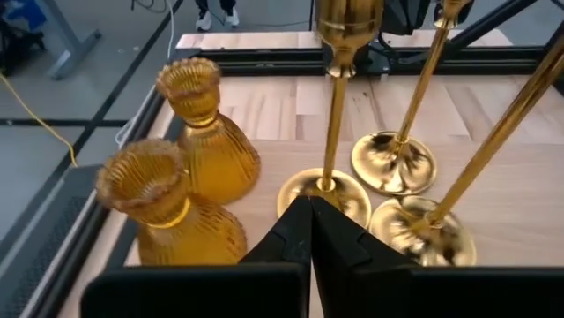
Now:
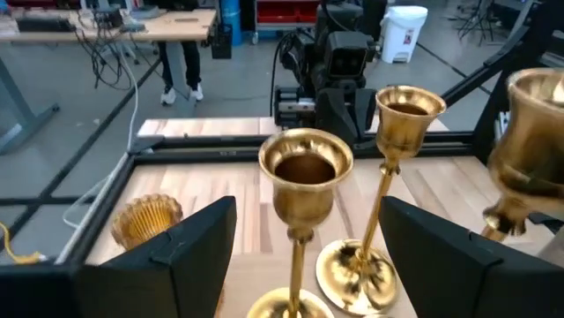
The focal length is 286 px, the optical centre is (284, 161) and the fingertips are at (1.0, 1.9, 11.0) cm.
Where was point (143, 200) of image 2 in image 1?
[182, 63]
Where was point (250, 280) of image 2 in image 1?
[284, 161]
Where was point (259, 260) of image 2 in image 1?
[294, 145]
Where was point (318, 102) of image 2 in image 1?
out of view
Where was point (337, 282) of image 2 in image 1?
[374, 166]
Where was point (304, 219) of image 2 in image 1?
[350, 33]
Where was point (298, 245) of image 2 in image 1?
[338, 77]
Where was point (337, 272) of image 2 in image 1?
[374, 158]
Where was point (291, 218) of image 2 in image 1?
[335, 31]
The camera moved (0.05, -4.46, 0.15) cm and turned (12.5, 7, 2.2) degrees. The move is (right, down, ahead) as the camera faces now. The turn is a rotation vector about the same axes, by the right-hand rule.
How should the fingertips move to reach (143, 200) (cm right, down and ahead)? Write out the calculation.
Match in image 1: (182, 63)
Lens distortion: small
Without the rotation = (182, 63) rotated by (-12.5, -7, -2.2) degrees = (144, 130)
Disparity in y = 130 - 200 = -70 px
Pixels from centre = 130 - 161 = -31 px
Depth = (focal length * move down - pixels from centre * move ahead) / disparity = (286 * (-4.46) - (-31) * 0.15) / (-70) = (-1275.56 - (-4.65)) / (-70) = -1270.91 / (-70) = 18.2 cm
Right of the camera = (x - centre x) * depth / focal length = (143 - 284) * 18.2 / 286 = -9.0 cm
Down from the camera = (y - centre y) * depth / focal length = (200 - 161) * 18.2 / 286 = 2.5 cm
Offset = (right, down, depth) - fingertips = (-9.0, 2.5, 18.2) - (1.0, 1.9, 11.0) = (-10.0, 0.6, 7.2) cm
Between the fingers? no
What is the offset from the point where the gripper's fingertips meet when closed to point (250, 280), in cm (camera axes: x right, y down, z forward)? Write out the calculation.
Match in image 1: (284, 161)
Lens distortion: small
Without the rotation = (284, 161) rotated by (-12.5, -7, -2.2) degrees = (250, 225)
Disparity in y = 225 - 280 = -55 px
Pixels from centre = 225 - 161 = 64 px
Depth = (focal length * move down - pixels from centre * move ahead) / disparity = (286 * (-4.46) - 64 * 0.15) / (-55) = (-1275.56 - 9.6) / (-55) = -1285.16 / (-55) = 23.4 cm
Right of the camera = (x - centre x) * depth / focal length = (250 - 284) * 23.4 / 286 = -2.8 cm
Down from the camera = (y - centre y) * depth / focal length = (280 - 161) * 23.4 / 286 = 9.7 cm
Offset = (right, down, depth) - fingertips = (-2.8, 9.7, 23.4) - (1.0, 1.9, 11.0) = (-3.8, 7.8, 12.4) cm
Between the fingers? no
